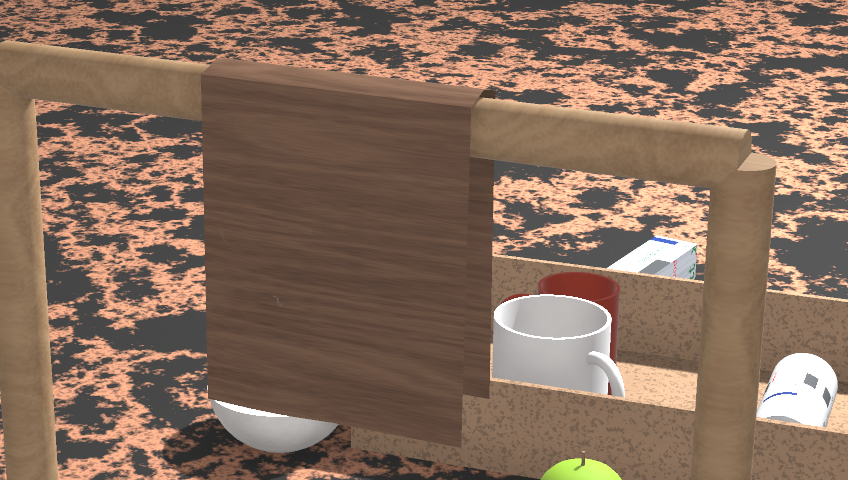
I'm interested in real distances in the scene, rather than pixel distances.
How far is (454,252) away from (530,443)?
22.78 inches

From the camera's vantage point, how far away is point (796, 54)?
263.4cm

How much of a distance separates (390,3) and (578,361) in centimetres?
157.2

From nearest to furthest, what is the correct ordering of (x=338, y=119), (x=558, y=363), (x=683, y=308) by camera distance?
1. (x=338, y=119)
2. (x=558, y=363)
3. (x=683, y=308)

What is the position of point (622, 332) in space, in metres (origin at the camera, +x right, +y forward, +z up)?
(0.173, 1.627, -0.081)

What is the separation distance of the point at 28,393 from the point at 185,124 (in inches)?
52.02

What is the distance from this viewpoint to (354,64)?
2.55m

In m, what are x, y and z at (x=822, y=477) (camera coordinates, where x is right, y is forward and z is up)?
(0.284, 1.333, -0.169)

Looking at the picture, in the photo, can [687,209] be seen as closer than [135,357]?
No

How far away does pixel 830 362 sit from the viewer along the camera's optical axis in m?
1.57

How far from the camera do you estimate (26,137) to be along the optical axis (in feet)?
3.06

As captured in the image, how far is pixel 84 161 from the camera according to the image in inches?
83.92

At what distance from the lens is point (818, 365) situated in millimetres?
1481

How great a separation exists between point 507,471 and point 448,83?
111.9 cm

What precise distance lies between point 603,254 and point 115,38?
1064 mm

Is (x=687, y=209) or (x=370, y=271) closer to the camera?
(x=370, y=271)

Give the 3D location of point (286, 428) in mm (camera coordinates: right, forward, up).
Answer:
(-103, 1405, -142)

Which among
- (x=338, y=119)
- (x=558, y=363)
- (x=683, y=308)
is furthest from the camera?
(x=683, y=308)

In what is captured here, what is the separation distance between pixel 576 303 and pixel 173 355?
0.37 metres

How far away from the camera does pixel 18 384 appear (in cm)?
97.3

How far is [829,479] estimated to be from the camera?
1.33 m

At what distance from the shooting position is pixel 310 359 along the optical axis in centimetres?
89.1
